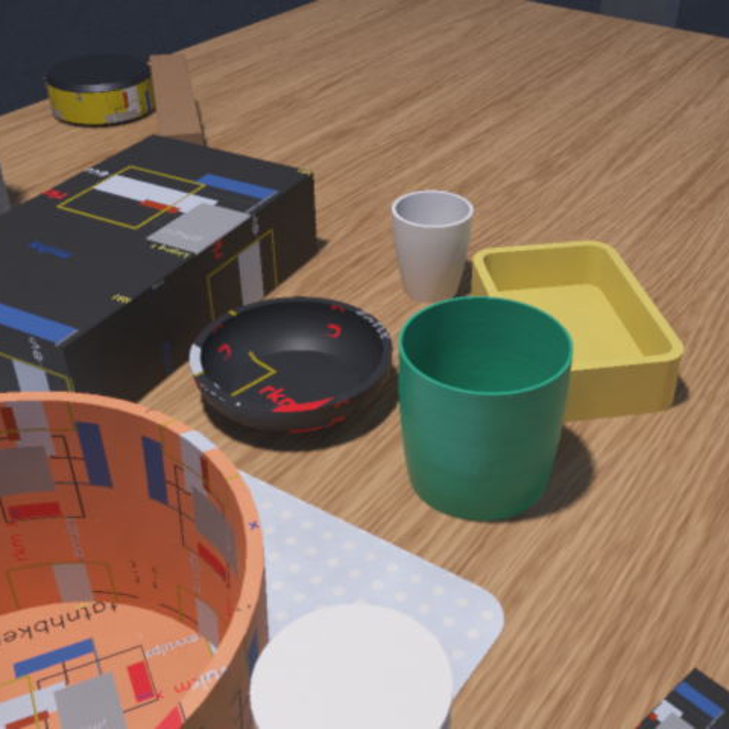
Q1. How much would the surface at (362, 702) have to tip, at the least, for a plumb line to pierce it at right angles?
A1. Around 0°

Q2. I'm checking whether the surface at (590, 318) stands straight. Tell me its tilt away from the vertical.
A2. Around 90°

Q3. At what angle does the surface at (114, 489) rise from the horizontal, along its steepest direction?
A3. Around 87°

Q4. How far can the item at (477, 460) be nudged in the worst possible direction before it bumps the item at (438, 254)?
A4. Around 0.11 metres

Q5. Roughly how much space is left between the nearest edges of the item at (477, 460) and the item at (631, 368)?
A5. Around 0.01 metres

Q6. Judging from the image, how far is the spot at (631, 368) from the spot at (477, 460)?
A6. Around 0.11 metres

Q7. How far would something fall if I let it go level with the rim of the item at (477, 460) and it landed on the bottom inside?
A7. Around 0.07 metres

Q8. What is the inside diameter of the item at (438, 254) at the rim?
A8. Around 0.04 metres

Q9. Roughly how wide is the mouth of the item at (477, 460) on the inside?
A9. Around 0.07 metres

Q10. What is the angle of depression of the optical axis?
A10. Around 36°

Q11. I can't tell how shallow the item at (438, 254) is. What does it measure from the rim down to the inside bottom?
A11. Around 0.05 metres

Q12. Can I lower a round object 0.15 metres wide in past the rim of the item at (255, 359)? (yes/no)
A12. No

